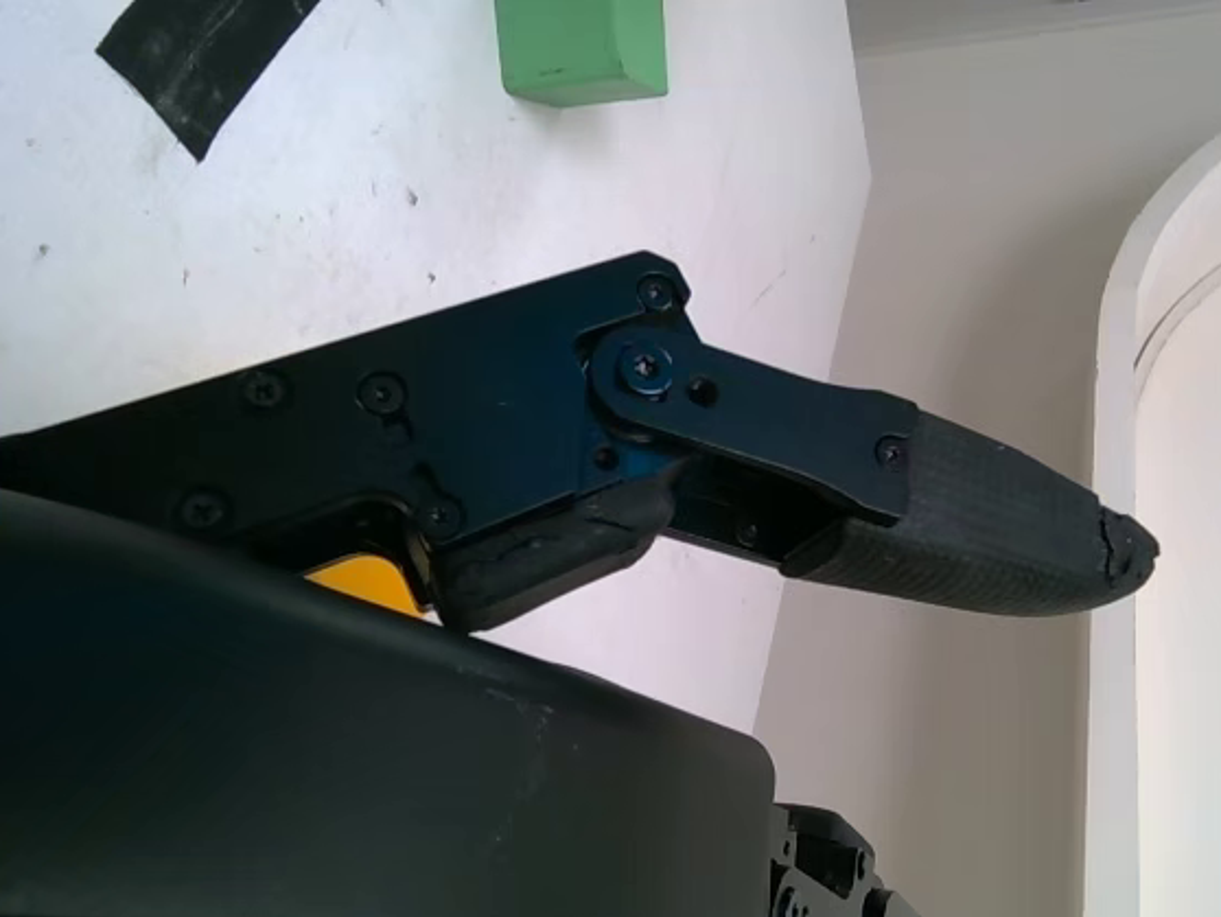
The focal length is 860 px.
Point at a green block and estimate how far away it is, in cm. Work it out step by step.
Pixel: (570, 53)
Opposite edges: (502, 53), (664, 53)
Size in the image = 664 - 502 = 162 px
True size ≈ 5.7 cm
Depth = focal length × true size / size in the image = 860 × 5.7 / 162 = 30.3 cm
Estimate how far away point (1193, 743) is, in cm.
60.5
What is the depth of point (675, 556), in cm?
52.9
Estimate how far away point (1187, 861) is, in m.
0.584
